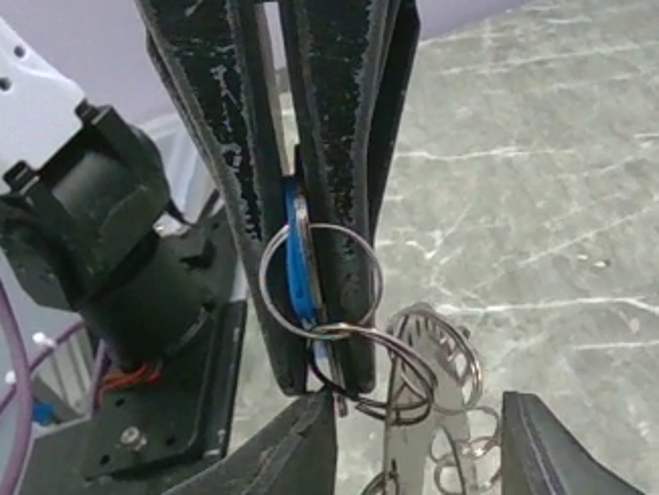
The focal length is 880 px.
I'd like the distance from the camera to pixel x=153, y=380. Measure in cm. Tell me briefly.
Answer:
Pixel x=153, y=380 sits 51.8cm from the camera.
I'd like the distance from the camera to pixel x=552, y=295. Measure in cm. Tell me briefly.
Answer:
Pixel x=552, y=295 sits 44.2cm from the camera.
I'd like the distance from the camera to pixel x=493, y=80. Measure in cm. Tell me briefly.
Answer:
Pixel x=493, y=80 sits 62.0cm from the camera.
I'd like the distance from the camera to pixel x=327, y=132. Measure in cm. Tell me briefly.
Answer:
Pixel x=327, y=132 sits 12.7cm from the camera.
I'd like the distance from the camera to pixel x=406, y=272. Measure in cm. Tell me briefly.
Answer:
Pixel x=406, y=272 sits 50.6cm from the camera.
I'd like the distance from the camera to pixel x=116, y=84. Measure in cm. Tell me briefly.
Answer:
Pixel x=116, y=84 sits 78.1cm from the camera.
